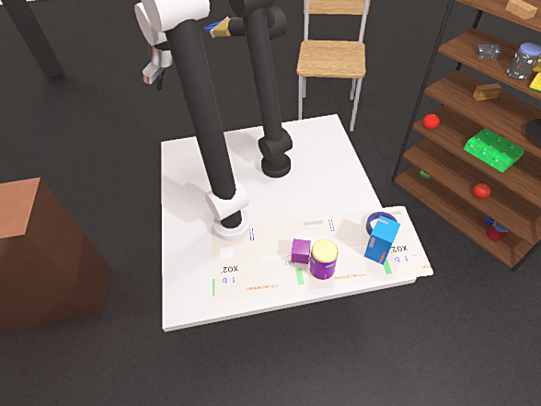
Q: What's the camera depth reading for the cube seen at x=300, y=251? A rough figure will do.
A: about 42 inches
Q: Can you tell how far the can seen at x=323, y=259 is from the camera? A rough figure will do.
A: about 39 inches
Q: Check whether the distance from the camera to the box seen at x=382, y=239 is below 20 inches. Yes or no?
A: no
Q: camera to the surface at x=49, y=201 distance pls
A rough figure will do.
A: about 61 inches
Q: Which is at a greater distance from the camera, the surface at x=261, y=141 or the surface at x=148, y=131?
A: the surface at x=148, y=131
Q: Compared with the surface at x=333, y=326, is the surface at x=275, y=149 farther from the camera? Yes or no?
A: no
